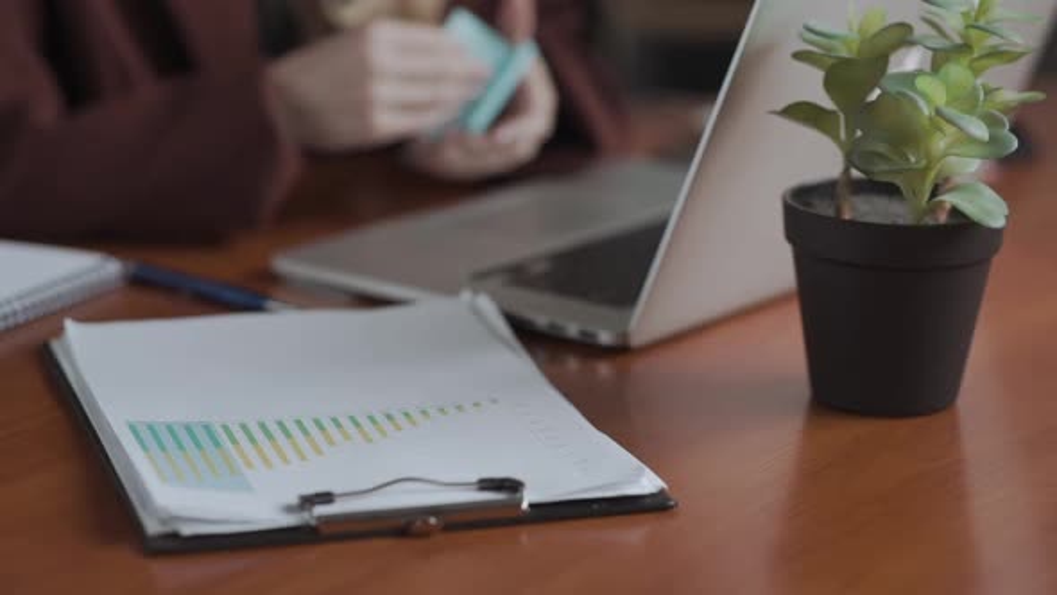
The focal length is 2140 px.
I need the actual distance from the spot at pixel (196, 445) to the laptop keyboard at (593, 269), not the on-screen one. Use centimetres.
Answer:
About 36.0cm
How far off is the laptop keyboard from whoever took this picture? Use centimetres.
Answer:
About 125.8cm
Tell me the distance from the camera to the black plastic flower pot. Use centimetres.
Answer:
About 100.8cm
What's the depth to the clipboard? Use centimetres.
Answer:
About 91.4cm
